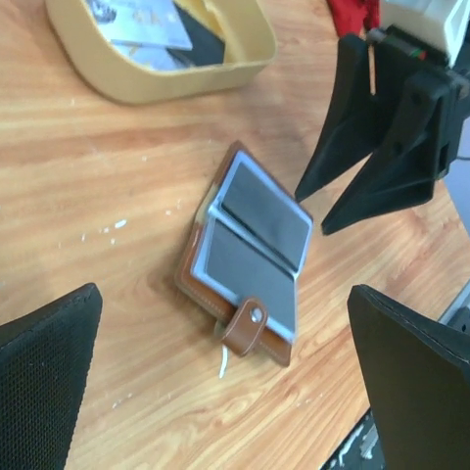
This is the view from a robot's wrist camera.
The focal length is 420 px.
* **the card holder @ (242, 261) forward separation from the jaw tips along the gripper's pointing direction:** 4 in
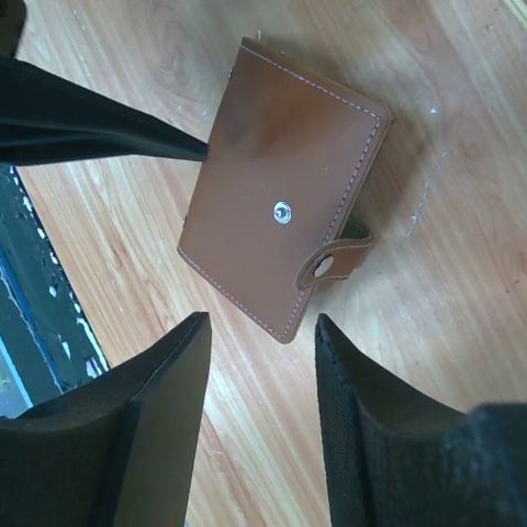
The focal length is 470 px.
* **the card holder @ (273, 238) forward separation from the jaw tips along the gripper's pointing direction:** 2 in
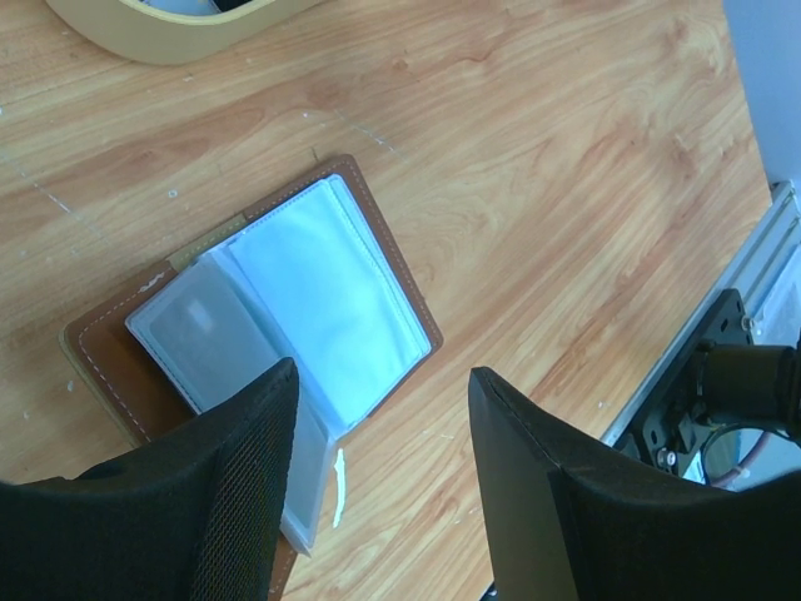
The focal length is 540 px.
* **the oval tan dish @ (154, 36) forward separation from the jaw tips along the gripper's pointing direction:** 3 in
